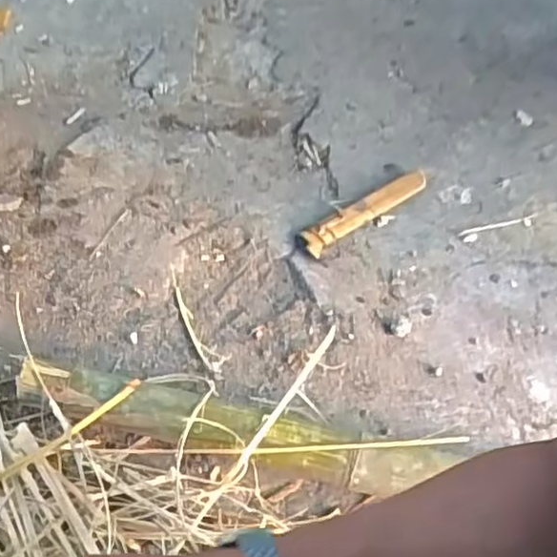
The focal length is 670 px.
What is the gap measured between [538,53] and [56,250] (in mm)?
1029

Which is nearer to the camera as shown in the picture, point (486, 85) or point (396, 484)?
point (396, 484)

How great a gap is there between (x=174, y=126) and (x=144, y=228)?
317 millimetres

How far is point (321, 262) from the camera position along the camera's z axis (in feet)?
3.590

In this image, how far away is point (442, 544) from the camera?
0.396m

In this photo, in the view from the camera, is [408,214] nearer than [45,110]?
Yes

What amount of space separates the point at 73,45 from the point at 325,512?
4.150 feet

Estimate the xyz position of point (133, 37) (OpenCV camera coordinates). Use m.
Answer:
(-0.336, -0.533, 1.604)

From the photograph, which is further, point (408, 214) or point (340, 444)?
point (408, 214)

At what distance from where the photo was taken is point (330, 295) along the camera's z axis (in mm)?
1052

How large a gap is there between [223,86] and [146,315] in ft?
2.066

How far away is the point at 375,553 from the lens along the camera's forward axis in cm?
38.7

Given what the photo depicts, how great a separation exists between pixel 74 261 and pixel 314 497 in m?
0.543

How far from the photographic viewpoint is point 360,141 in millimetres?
1319

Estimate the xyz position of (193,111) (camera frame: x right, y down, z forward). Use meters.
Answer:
(-0.176, -0.324, 1.407)

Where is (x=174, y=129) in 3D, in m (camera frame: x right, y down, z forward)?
(-0.207, -0.281, 1.355)

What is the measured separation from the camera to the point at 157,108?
140.3 cm

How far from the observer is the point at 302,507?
0.804 meters

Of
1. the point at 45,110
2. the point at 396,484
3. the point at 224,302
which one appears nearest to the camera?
the point at 396,484

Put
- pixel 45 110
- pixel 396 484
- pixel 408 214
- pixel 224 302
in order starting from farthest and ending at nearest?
pixel 45 110 > pixel 408 214 > pixel 224 302 > pixel 396 484

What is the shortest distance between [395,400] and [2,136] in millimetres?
903

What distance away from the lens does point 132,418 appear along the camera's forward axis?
818mm

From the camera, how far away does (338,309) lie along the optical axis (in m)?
1.036
